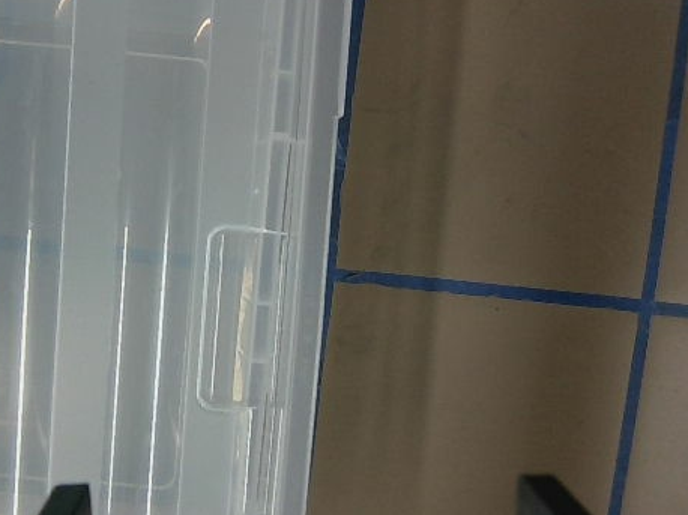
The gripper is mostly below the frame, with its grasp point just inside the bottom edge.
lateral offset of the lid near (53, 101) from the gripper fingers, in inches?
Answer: Something like 5.7 in to the left.
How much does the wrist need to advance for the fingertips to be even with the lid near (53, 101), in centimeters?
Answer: The lid near (53, 101) is 33.1 cm ahead.
